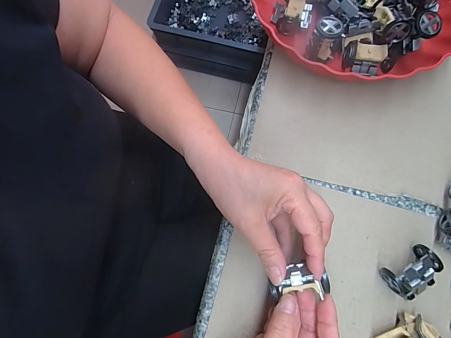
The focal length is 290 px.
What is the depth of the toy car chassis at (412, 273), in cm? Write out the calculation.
Opposite edges: (389, 289), (437, 255)
True size: about 5.4 cm
Apparent size = sqrt((437 - 389)^2 + (289 - 255)^2) = 59 px
Depth = focal length * true size / apparent size = 290 * 5.4 / 59 = 26.5 cm
